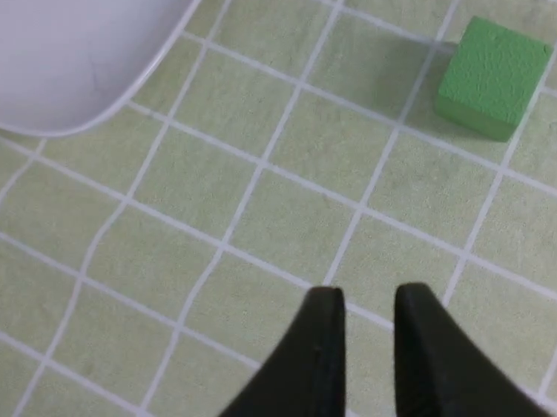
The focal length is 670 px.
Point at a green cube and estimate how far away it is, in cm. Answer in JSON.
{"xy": [494, 78], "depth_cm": 26.7}
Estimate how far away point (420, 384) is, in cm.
9.0
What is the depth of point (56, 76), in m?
0.316
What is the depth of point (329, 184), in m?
0.303
